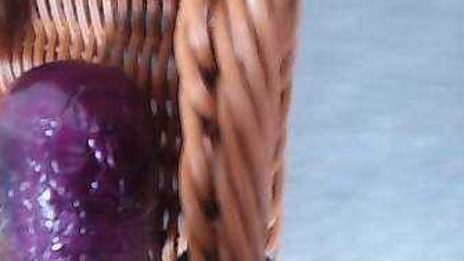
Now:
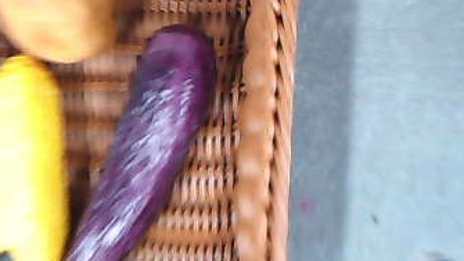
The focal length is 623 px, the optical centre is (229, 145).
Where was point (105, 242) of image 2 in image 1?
hidden
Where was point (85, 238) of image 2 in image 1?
hidden
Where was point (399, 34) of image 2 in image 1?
out of view
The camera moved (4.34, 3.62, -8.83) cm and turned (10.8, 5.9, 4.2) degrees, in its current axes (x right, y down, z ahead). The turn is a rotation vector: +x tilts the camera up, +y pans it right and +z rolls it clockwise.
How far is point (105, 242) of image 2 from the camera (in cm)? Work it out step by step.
Same point in image 1: hidden, so can't triangulate
Estimated depth ≈ 30.9 cm
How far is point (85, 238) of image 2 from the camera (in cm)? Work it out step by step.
Same point in image 1: hidden, so can't triangulate
Estimated depth ≈ 31.0 cm
